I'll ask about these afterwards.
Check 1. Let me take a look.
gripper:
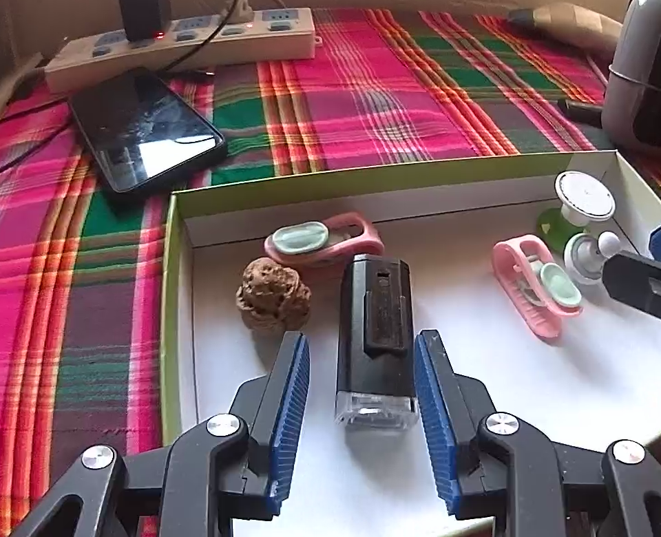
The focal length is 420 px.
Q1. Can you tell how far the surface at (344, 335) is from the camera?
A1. roughly 0.154 m

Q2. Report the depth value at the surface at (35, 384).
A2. roughly 0.151 m

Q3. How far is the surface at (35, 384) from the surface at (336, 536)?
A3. roughly 0.140 m

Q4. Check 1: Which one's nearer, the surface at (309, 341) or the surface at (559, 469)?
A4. the surface at (559, 469)

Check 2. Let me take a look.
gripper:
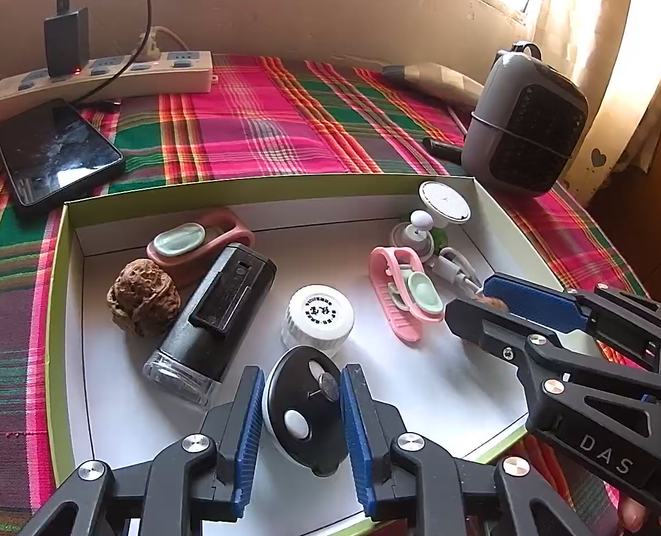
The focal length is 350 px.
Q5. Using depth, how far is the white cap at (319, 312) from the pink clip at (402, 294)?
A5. roughly 0.044 m

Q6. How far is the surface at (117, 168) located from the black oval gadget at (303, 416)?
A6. roughly 0.185 m

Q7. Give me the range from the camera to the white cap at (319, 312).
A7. roughly 0.137 m

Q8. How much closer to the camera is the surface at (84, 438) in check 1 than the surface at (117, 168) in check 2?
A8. 0.045 m

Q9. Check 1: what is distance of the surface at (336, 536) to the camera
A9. roughly 0.122 m

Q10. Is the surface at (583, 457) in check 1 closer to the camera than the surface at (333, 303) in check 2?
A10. yes

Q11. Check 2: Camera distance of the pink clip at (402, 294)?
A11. roughly 0.158 m

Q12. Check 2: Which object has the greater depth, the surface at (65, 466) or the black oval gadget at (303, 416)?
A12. the black oval gadget at (303, 416)

